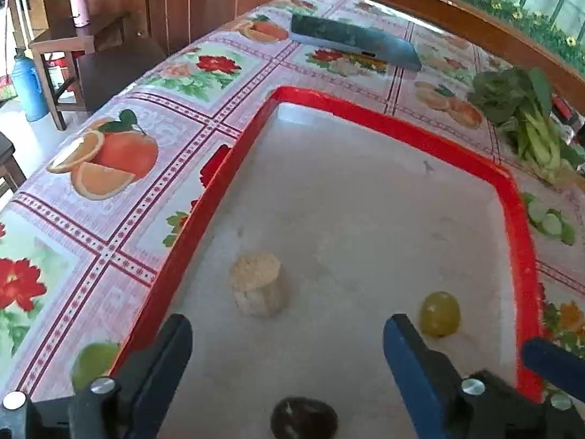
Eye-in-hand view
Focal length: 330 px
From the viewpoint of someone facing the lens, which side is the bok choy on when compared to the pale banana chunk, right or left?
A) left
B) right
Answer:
A
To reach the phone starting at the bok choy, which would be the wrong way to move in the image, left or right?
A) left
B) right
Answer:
B
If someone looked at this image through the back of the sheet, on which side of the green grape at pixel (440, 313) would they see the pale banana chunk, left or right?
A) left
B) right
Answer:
B
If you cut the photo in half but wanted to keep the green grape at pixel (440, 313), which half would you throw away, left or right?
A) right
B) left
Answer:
B
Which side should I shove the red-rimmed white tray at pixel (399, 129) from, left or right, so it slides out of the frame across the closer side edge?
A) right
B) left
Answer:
B
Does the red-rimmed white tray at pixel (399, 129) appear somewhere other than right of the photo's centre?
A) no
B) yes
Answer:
A
